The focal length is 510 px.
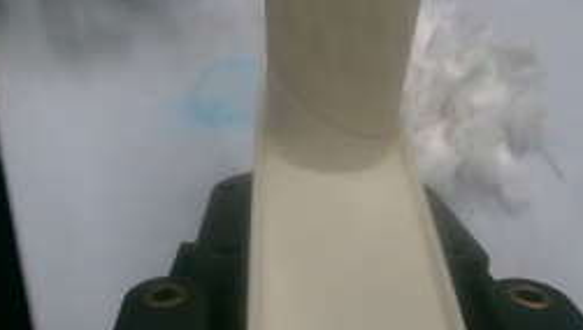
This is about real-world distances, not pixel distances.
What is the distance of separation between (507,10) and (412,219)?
0.769ft

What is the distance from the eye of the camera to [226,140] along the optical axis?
21.4 centimetres

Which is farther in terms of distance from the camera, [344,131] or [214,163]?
[214,163]

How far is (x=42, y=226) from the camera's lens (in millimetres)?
184

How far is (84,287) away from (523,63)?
0.715 ft

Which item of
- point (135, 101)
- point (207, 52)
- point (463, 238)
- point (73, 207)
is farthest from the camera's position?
point (207, 52)

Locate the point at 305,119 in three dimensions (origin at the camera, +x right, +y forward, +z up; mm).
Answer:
(3, 97, 8)

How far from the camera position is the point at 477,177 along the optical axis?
0.205 metres

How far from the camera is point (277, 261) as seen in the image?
79mm

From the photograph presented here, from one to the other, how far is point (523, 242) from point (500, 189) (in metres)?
0.024

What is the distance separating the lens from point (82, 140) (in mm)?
211

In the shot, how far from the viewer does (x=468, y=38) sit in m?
0.257

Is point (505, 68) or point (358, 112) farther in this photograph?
point (505, 68)

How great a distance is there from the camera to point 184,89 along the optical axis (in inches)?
9.15

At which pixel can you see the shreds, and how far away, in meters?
[477, 112], 0.227 meters

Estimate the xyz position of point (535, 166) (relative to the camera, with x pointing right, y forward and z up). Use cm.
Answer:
(10.0, 21.0, -0.1)

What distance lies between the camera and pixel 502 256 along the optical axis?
0.183 meters

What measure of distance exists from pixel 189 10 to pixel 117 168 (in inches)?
4.25
